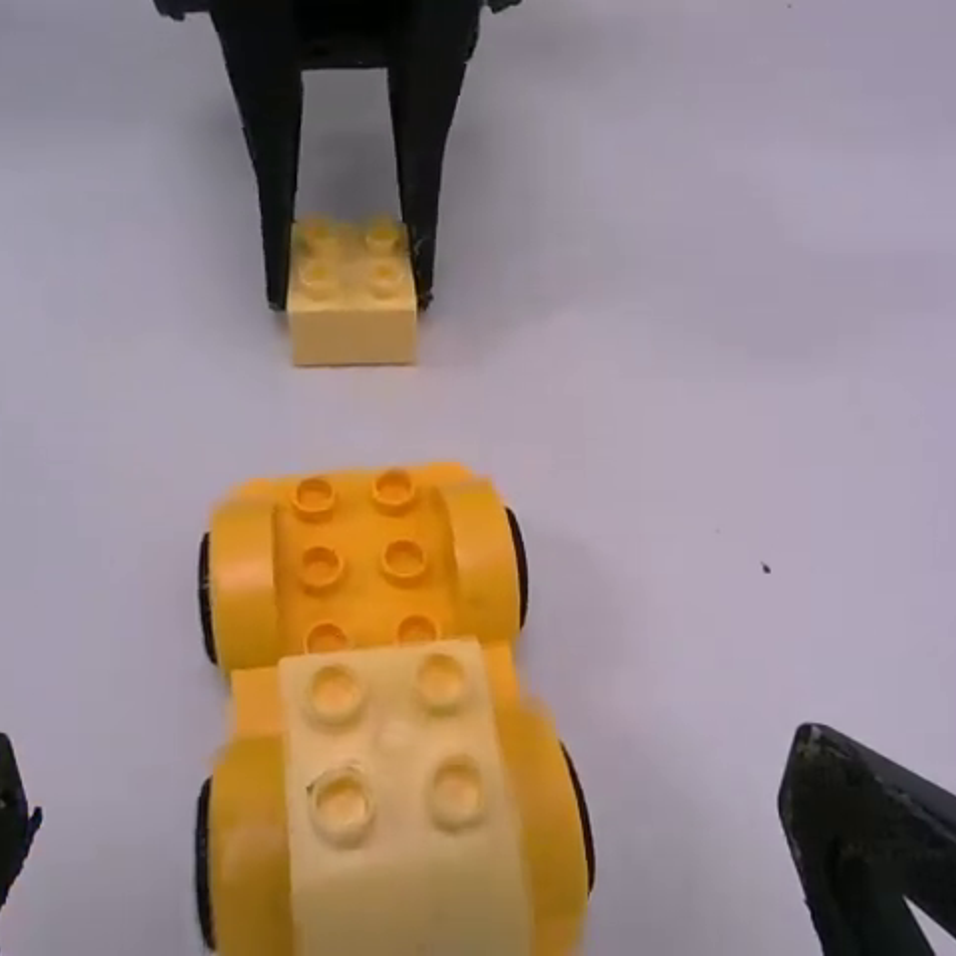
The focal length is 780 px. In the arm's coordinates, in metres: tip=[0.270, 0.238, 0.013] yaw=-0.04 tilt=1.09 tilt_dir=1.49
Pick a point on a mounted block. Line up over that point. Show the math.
Mounted block: at (401, 795)
Going straight down, the gripper lands at: (398, 803)
Error right in the picture ≈ 0.001 m
Error up in the picture ≈ 0.001 m
Picture right, in the arm's axes = (cos(yaw), sin(yaw)) = (cos(-0.04), sin(-0.04)) = (0.999, -0.040)
Picture up, in the arm's axes = (-sin(yaw), cos(yaw)) = (0.040, 0.999)
Move = error right * picture right + error up * picture up = 0.001 * (0.999, -0.040) + 0.001 * (0.040, 0.999) = (0.001, 0.001) m
Goal = tip + move = (0.270, 0.238) + (0.001, 0.001) = (0.271, 0.239) m
Length of the move = sqrt(0.001^2 + 0.001^2) = 0.001 m
Lined up before the move (within 0.02 m)? 0.001 < 0.02, so yes
